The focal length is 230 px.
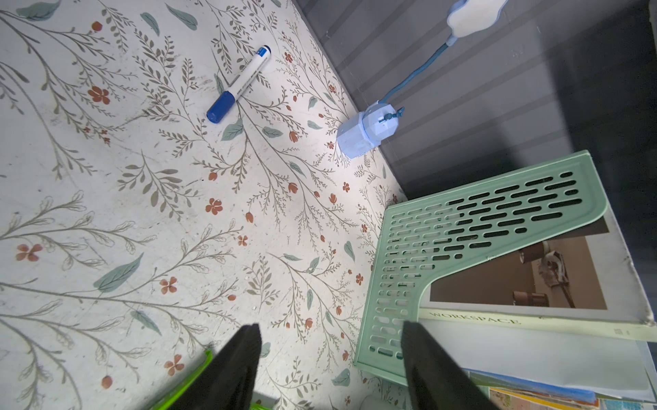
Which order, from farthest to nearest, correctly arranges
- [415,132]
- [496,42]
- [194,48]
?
[415,132]
[496,42]
[194,48]

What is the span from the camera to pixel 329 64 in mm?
435

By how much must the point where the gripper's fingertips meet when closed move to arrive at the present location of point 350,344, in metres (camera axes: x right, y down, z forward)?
(0.031, 0.134, 0.229)

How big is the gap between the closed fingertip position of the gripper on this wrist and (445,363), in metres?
0.044

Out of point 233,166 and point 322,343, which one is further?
point 322,343

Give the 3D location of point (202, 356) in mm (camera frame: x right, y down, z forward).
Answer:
(-114, 129, 209)

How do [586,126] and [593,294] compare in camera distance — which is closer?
[593,294]

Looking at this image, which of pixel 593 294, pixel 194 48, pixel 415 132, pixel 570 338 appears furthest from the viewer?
pixel 415 132

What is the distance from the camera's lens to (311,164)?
1.144ft

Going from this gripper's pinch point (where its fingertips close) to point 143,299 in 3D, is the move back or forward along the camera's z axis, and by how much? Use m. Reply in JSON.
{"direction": "forward", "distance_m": 0.095}

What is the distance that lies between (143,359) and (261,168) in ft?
0.663

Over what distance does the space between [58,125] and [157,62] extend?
104 millimetres

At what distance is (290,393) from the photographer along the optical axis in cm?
25.5

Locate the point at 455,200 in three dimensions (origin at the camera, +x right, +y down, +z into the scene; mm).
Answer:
(193, -7, 348)

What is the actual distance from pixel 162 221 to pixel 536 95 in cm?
51.4

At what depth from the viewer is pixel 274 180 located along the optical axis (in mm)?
299

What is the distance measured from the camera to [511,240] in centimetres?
26.3

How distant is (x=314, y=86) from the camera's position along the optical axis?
0.390 m

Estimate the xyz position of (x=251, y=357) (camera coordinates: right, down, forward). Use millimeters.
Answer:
(-29, 54, 86)

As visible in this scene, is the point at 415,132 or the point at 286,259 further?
the point at 415,132

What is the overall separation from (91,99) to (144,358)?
208 mm

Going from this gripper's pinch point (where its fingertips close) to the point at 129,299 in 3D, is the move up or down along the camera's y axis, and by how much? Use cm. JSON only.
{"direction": "down", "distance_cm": 2.1}

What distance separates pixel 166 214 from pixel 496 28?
1.562 ft

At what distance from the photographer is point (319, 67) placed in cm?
41.0

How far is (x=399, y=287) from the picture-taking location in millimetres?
336

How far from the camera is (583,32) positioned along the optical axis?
0.291 meters

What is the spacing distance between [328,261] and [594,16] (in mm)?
439
